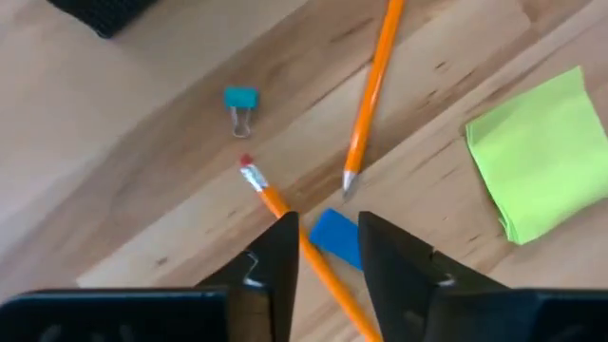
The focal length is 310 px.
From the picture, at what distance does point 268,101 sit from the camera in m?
0.168

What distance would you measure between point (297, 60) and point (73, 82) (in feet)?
0.375

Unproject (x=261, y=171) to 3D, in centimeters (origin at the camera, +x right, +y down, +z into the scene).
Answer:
(-2.5, -0.1, 17.1)

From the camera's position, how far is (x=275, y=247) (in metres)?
0.075

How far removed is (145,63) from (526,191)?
23.7 cm

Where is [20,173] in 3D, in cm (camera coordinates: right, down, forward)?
(-14.4, 0.0, 15.4)

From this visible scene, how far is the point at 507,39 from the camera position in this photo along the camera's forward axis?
0.605ft

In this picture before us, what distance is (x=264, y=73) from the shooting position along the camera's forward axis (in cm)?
16.6

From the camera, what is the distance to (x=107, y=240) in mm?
163

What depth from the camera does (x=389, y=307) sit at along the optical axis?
79 millimetres

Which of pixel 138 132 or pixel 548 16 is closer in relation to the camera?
pixel 138 132

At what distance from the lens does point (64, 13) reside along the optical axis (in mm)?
149

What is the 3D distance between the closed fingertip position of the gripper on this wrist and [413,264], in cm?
4.4

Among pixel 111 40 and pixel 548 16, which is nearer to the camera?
pixel 111 40

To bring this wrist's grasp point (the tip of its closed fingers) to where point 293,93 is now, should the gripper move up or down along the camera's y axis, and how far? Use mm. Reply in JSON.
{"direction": "up", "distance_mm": 63}

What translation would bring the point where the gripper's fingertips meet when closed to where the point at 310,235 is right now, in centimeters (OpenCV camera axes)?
(-0.8, 1.6, 6.7)

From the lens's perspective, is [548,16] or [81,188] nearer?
[81,188]

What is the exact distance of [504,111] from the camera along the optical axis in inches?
7.39

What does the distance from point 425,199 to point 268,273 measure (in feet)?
0.488

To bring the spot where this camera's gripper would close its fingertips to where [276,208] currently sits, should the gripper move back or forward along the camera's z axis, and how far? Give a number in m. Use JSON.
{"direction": "forward", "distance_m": 0.061}

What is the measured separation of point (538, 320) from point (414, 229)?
158 millimetres

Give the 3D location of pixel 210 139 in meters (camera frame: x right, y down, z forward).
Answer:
(-0.052, -0.019, 0.166)

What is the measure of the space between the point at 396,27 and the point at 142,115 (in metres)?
0.146

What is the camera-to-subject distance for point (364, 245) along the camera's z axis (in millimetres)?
97

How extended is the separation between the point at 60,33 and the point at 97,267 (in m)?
0.120
